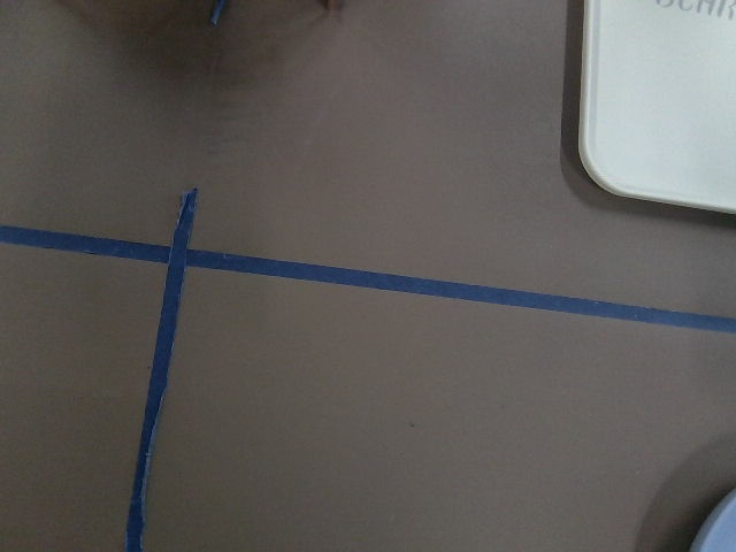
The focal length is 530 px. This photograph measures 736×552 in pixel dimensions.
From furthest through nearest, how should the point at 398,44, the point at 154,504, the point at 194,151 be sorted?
1. the point at 398,44
2. the point at 194,151
3. the point at 154,504

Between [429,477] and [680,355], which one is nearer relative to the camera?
[429,477]

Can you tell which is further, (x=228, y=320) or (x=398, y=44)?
(x=398, y=44)

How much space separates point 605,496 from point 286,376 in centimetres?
20.7

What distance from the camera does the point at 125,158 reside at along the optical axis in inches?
12.26

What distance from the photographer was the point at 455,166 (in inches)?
13.36

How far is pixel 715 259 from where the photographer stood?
14.07 inches

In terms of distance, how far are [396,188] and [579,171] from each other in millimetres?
123

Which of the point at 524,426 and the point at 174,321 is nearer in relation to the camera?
the point at 174,321

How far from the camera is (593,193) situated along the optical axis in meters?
0.35

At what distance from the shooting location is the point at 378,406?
0.31 m

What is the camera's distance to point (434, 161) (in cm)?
33.8

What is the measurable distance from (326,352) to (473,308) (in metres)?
0.09

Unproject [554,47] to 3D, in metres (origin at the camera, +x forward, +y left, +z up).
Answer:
(0.360, -0.126, 0.156)

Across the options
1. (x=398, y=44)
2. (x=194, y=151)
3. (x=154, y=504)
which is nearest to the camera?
(x=154, y=504)

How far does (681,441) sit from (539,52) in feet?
0.88

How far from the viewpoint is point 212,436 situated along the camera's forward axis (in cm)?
29.8

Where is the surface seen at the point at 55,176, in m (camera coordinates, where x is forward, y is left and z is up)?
(0.305, 0.179, 0.059)

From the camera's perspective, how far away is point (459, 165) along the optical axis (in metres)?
0.34

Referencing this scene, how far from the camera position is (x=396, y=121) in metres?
0.34

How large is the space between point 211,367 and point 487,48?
0.27 metres

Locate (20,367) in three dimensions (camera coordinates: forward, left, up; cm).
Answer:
(28.9, 18.9, -4.8)

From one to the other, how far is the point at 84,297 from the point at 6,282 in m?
0.04
